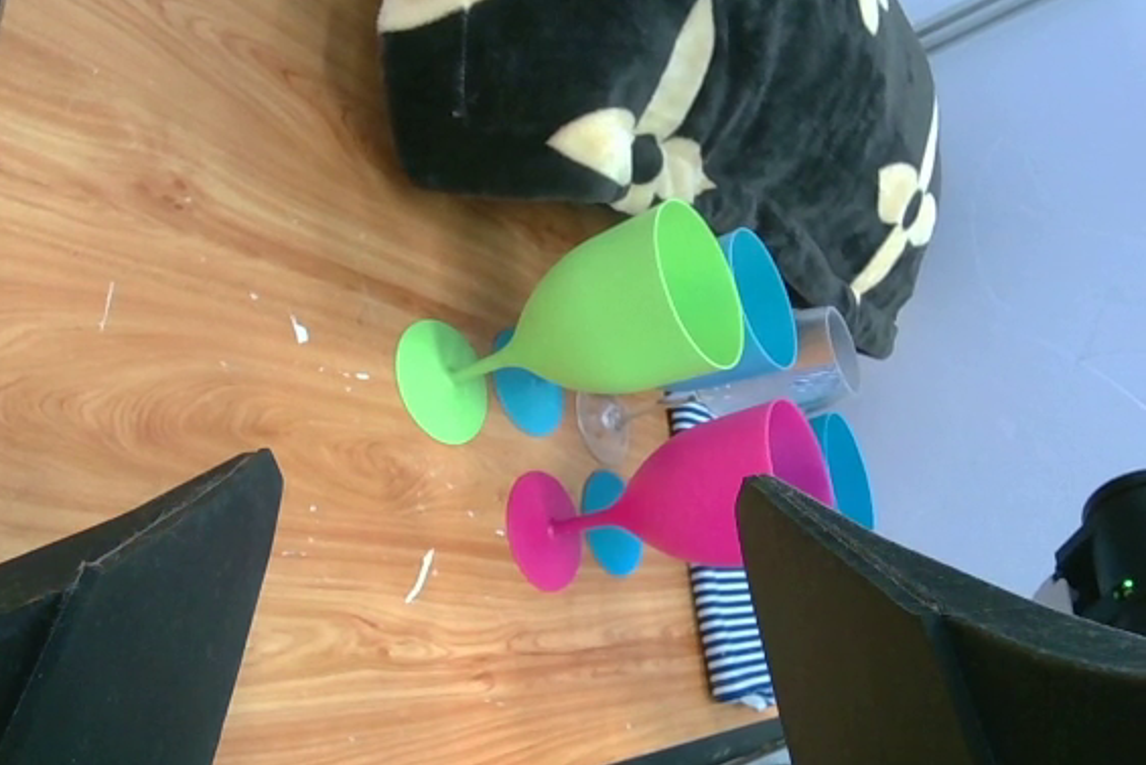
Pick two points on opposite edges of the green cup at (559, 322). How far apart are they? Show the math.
True size ≈ 18.3 cm
Edge pixels: (398, 368), (730, 275)
Size in pixels = √((730 − 398)² + (368 − 275)²) = 345 px
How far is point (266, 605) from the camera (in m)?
0.33
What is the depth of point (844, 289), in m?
0.69
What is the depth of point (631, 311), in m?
0.34
